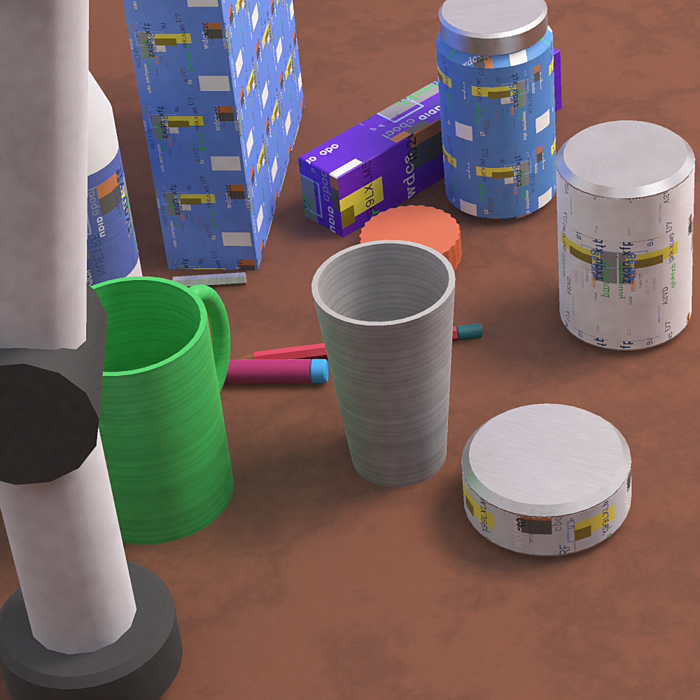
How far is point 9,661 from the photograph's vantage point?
955 mm

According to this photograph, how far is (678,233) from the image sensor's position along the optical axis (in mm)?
1106

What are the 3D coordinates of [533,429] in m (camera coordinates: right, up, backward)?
(0.093, -0.040, -1.049)

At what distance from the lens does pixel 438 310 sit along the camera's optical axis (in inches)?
39.63

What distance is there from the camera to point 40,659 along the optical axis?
95.2cm

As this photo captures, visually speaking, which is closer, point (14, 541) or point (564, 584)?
point (14, 541)

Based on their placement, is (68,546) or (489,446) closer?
(68,546)

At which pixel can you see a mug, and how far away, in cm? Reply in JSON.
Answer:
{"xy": [164, 407], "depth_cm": 100.7}

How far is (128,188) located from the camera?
1.32 meters

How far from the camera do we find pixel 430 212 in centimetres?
124.1

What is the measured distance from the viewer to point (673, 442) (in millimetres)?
1086

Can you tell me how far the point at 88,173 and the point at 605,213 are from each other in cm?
28.1

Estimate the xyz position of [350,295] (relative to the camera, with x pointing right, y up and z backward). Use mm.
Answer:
(0, 28, -1061)

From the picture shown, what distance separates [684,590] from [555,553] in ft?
0.22

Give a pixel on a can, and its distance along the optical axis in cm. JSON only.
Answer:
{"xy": [547, 479], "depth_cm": 101.9}

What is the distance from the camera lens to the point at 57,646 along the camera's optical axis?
0.95 metres

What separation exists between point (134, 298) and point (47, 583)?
18.8cm

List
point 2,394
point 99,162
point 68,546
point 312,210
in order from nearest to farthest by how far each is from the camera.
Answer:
point 2,394, point 68,546, point 99,162, point 312,210

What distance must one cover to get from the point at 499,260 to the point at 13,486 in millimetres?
424
